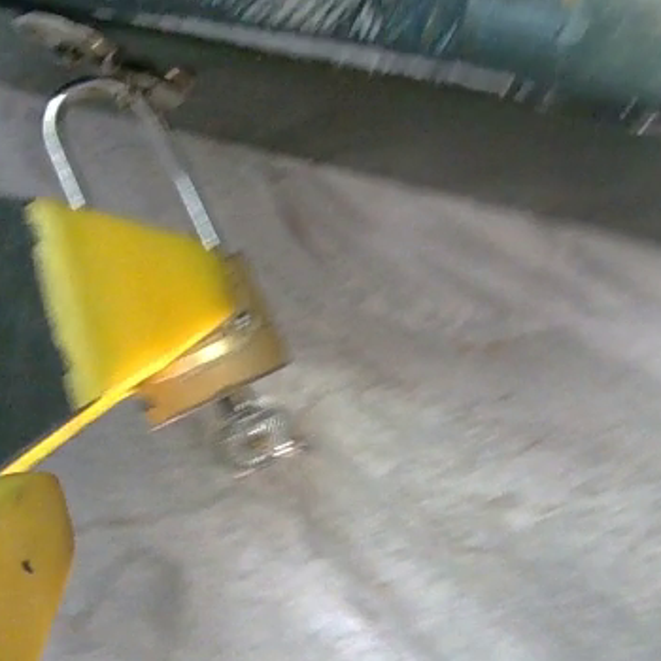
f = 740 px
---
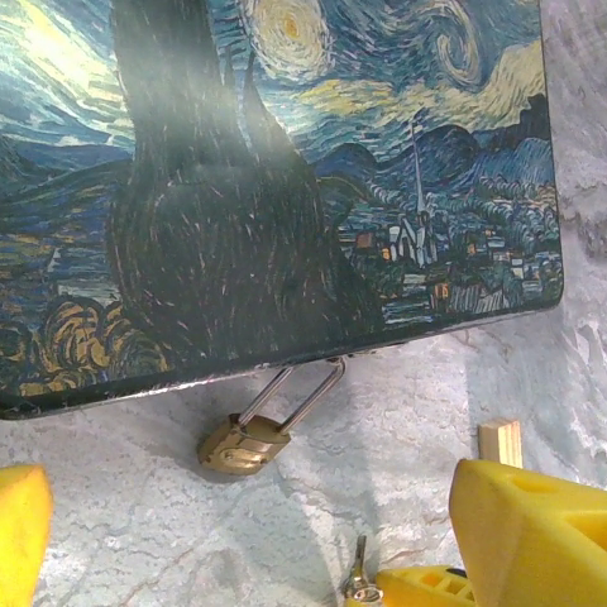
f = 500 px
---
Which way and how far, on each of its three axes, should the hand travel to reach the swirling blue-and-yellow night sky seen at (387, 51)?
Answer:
43 millimeters to the right; 77 millimeters up; 106 millimeters forward
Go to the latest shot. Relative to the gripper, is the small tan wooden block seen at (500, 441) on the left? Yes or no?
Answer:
No
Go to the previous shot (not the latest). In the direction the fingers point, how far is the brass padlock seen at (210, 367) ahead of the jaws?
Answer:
Roughly 50 millimeters
